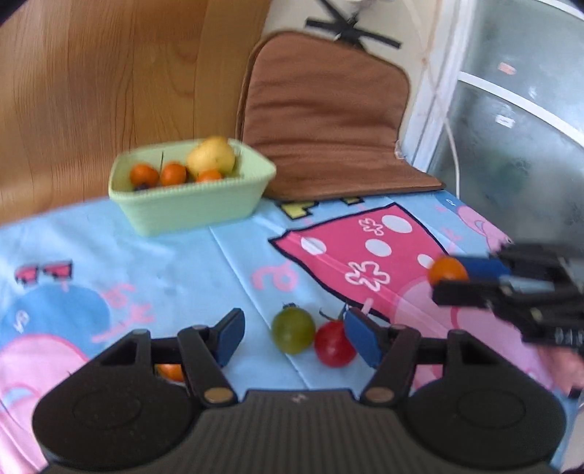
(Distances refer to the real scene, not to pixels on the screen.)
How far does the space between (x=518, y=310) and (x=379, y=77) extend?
1.589 feet

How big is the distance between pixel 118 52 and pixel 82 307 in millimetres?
295

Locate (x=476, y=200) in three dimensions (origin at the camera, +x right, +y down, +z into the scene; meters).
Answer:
(0.401, -0.113, 0.513)

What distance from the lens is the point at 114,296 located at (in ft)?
0.581

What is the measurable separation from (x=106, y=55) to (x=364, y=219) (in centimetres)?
39.1

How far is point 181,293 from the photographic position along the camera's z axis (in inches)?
7.65

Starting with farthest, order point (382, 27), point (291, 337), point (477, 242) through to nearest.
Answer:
point (382, 27)
point (477, 242)
point (291, 337)

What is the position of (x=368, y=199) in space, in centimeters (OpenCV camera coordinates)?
(9.6, -7.0, 36.1)

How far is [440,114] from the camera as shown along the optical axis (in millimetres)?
500

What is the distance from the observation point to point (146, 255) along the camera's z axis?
0.716ft

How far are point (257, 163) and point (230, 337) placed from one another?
233 mm

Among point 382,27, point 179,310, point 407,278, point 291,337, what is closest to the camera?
point 291,337

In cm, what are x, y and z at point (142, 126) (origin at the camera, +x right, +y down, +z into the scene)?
(-21.8, -17.4, 30.6)

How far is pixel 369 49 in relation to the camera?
1.290 feet

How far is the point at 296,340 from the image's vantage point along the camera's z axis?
16.2 centimetres

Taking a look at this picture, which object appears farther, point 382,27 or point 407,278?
point 382,27

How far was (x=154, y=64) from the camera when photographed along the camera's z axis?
25.1 cm

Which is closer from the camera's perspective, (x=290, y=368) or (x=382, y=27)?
(x=290, y=368)

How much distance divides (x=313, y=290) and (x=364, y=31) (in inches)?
18.16

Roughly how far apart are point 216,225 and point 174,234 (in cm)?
4.4

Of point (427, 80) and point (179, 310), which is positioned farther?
point (427, 80)

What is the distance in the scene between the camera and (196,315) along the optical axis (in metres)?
0.181

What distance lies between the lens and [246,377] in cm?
15.3
